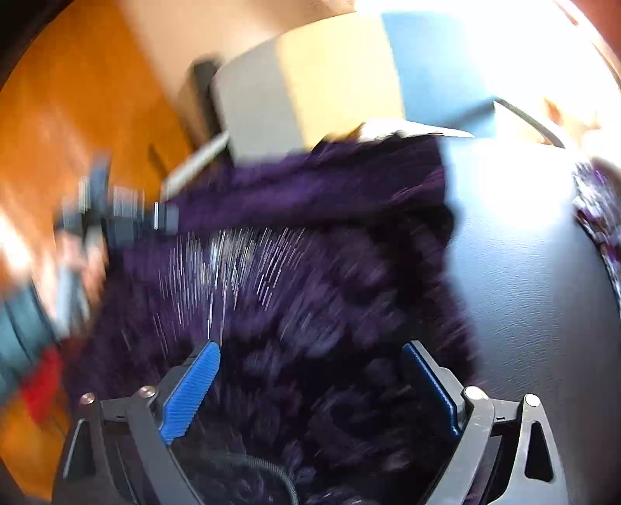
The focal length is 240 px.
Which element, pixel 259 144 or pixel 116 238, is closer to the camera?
pixel 116 238

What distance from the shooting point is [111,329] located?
0.228m

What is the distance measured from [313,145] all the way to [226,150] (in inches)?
17.85

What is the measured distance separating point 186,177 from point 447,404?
1.004 m

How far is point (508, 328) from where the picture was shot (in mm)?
143

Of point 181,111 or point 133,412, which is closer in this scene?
point 133,412

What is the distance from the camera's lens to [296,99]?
2.478 ft

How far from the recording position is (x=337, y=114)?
75.3cm

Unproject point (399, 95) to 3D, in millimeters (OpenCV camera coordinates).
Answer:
(317, -616, 620)

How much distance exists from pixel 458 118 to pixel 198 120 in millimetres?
1377

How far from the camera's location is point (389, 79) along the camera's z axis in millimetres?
591

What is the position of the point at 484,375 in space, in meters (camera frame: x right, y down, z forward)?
(0.132, 0.078, 0.132)

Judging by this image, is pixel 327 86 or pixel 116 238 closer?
pixel 116 238

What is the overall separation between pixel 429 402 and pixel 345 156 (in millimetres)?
291

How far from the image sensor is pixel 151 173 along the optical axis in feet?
3.434

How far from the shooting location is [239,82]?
0.756 metres

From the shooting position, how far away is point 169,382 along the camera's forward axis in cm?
7.4

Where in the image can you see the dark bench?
(535, 295)
